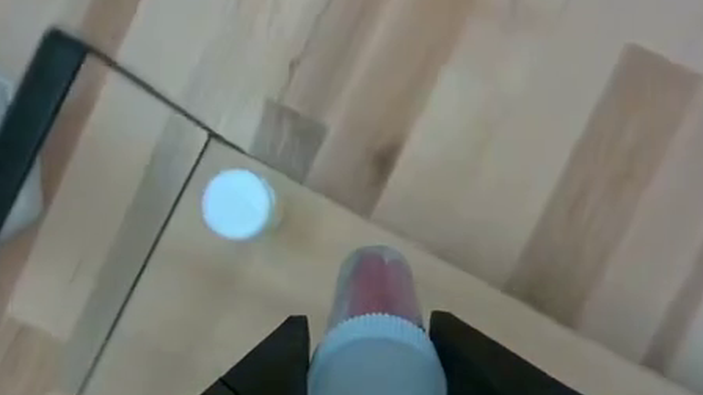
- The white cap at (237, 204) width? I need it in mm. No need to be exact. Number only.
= 27
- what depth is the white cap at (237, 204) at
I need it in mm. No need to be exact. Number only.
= 191
